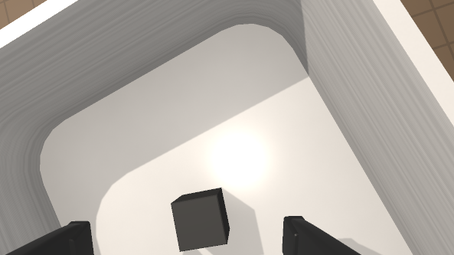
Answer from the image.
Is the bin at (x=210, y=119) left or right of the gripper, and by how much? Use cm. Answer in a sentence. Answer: Compared with the fingertips, the bin at (x=210, y=119) sits off to the side by 1.1 cm to the right.
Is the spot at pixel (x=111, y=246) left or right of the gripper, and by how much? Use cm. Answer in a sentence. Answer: The side-to-side move that centers the gripper on the spot at pixel (x=111, y=246) is 5.7 cm to the left.
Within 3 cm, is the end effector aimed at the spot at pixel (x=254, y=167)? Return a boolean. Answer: False
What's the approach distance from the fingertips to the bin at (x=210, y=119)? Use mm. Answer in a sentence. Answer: Projected onto the approach axis, the distance from the fingertips to the bin at (x=210, y=119) comes to 59 mm.
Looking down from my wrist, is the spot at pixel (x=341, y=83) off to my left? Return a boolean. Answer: False
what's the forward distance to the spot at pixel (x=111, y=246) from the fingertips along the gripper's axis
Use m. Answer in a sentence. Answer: Only counting the approach direction, the spot at pixel (x=111, y=246) is forward of the fingertip plane by 0.047 m.
